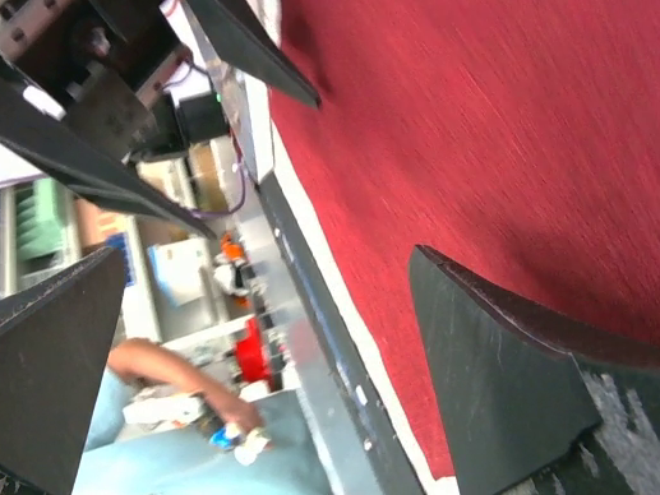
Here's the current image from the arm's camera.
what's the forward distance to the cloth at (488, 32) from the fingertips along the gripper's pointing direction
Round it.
0.03 m.
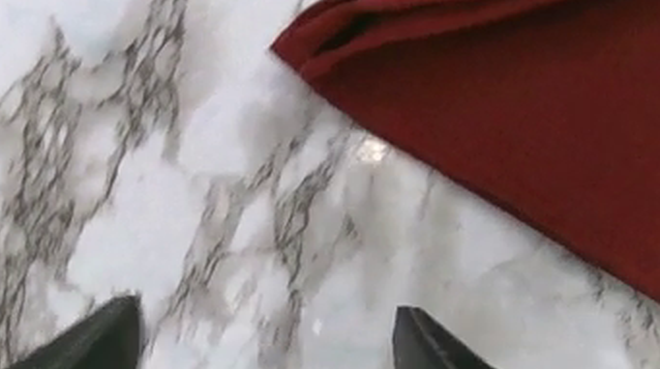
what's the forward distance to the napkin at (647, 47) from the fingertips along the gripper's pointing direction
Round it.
0.13 m.
